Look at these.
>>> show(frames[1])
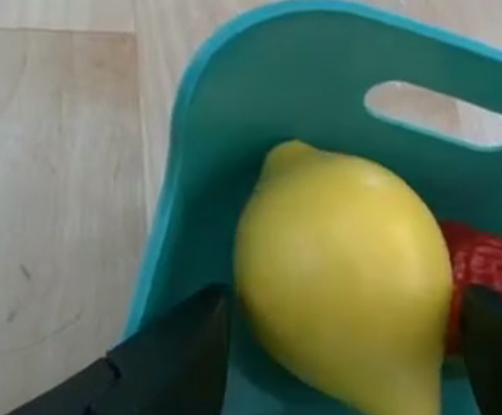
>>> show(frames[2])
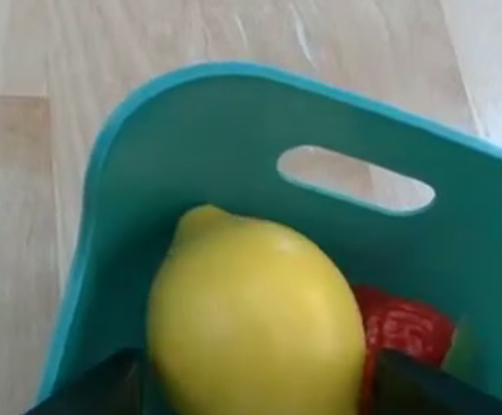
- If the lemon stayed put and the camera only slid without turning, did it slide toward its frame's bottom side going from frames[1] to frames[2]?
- No.
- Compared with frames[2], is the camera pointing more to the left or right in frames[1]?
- Left.
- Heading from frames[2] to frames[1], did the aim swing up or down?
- Down.
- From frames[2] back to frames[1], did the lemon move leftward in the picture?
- No.
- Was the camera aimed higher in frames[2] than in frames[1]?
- Yes.
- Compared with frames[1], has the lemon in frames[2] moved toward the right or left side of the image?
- Left.
